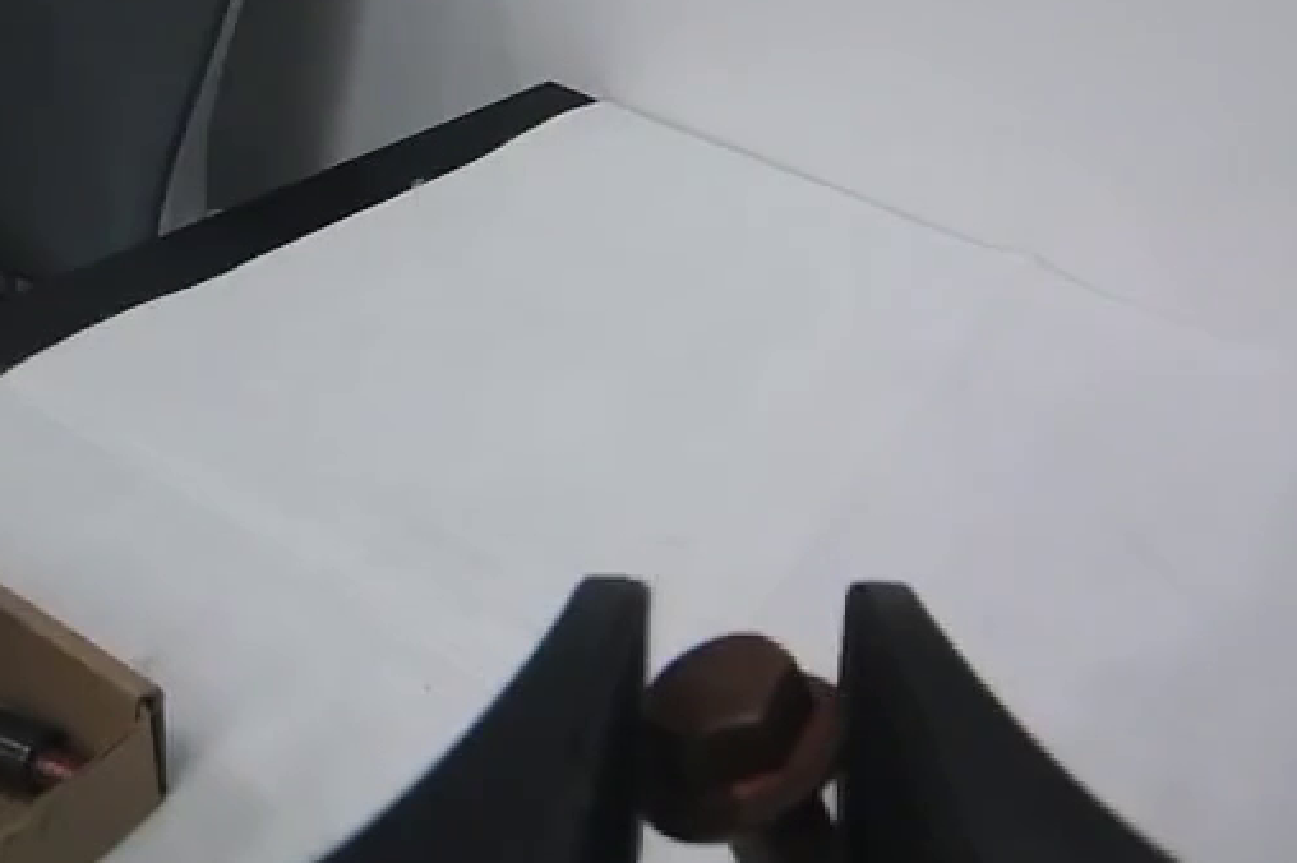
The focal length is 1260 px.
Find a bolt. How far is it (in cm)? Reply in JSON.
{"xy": [728, 744], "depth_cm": 10.4}
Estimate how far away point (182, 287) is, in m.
0.54
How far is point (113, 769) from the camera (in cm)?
31.4
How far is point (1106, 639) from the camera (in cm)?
43.0
